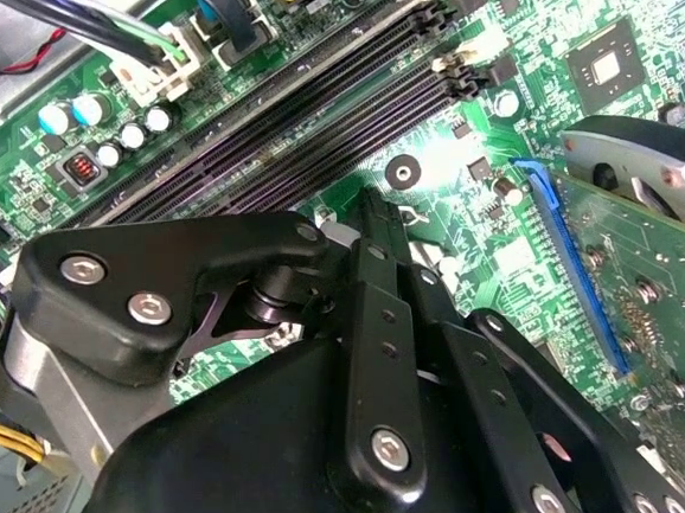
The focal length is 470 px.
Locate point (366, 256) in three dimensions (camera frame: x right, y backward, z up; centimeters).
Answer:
(0.6, -11.6, 0.0)

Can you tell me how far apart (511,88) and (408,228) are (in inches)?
2.19

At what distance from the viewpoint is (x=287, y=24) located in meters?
0.13

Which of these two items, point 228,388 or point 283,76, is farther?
point 283,76

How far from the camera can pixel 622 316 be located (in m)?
0.16

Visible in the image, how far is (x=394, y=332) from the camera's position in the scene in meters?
0.09

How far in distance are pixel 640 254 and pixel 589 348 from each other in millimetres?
92

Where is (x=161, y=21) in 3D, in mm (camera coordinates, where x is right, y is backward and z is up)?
(-50, -127, 65)

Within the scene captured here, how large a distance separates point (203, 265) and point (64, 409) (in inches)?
1.24

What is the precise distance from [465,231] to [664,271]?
0.06m

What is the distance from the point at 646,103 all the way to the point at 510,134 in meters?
0.05

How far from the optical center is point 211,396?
6.6 centimetres

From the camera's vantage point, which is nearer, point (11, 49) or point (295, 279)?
point (295, 279)

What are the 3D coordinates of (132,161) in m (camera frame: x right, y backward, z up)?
(-0.064, -0.140, 0.029)

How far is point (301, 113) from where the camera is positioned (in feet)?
0.45

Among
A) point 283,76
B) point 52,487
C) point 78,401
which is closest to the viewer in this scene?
point 78,401

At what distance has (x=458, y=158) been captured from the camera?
0.513 ft

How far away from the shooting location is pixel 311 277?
0.11 m

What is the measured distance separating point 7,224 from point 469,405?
14.7cm

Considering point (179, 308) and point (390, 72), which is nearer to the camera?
point (179, 308)

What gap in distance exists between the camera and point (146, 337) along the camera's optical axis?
2.63 inches

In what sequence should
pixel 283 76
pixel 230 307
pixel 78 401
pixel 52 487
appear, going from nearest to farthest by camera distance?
pixel 78 401
pixel 230 307
pixel 283 76
pixel 52 487

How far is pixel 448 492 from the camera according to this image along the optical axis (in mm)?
70
